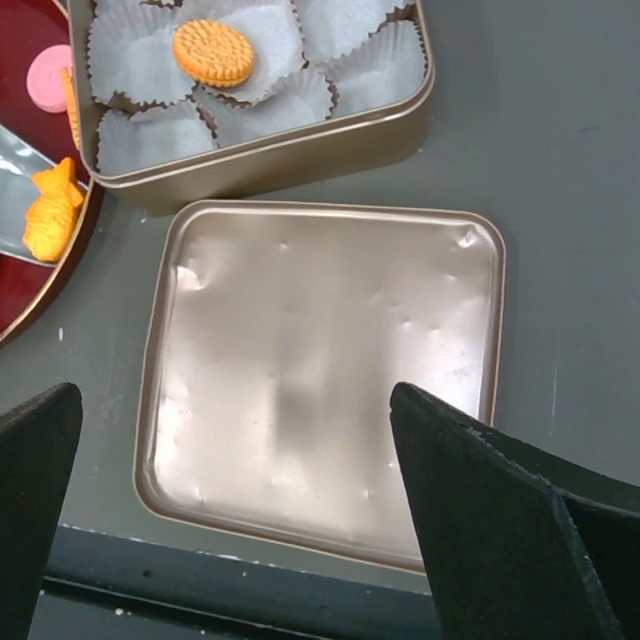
Q: In the camera's view, would moving the gripper a little to the left bring it sideways nearer to the orange fish-shaped cookie near <52, 206>?
A: yes
Q: After turning the picture upside down, would the pink cookie near <52, 78> end up nearer the top edge than the orange fish-shaped cookie near <52, 206>?
A: no
